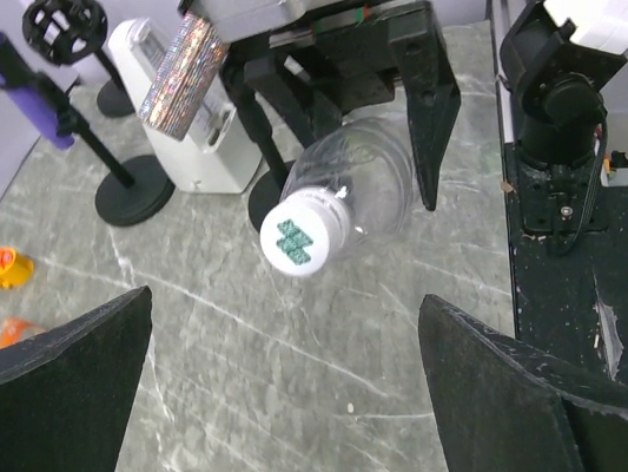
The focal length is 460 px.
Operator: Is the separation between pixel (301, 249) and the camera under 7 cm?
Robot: no
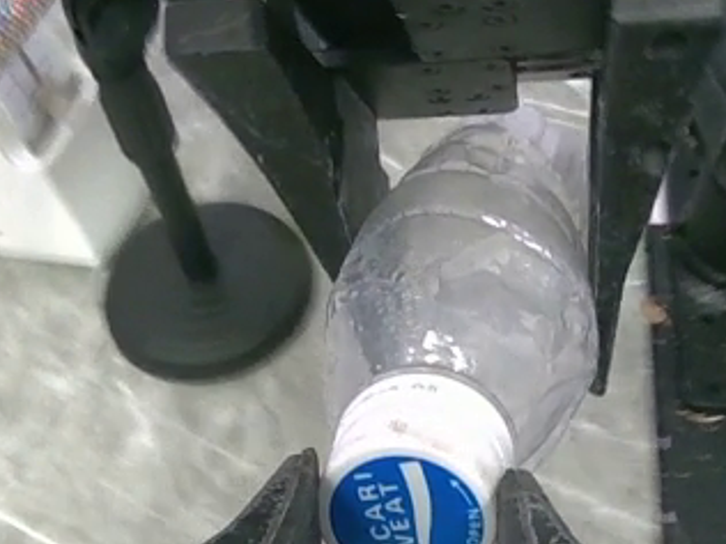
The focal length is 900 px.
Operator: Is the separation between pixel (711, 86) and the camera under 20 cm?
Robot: no
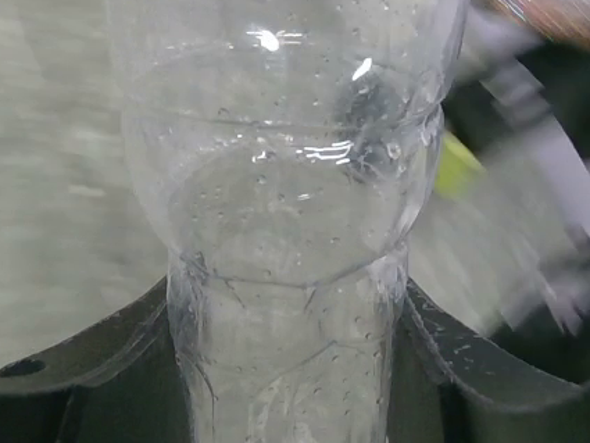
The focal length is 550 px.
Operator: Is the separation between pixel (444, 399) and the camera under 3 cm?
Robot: no
